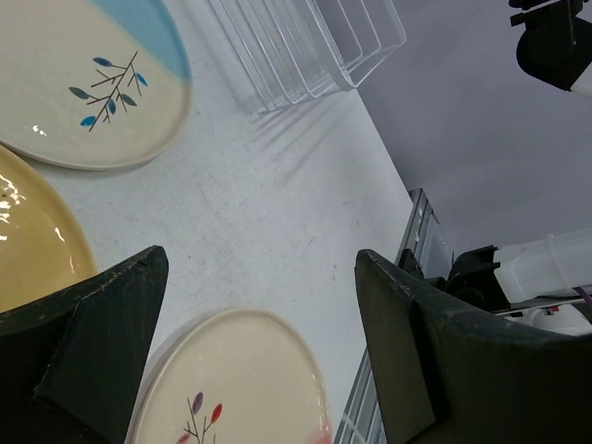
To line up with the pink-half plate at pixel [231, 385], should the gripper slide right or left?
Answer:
left
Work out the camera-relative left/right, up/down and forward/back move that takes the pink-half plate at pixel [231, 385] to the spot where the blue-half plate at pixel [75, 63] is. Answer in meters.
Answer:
left 0.107, then up 0.241, then back 0.030
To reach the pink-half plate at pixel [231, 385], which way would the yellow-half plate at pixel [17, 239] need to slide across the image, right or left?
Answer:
right
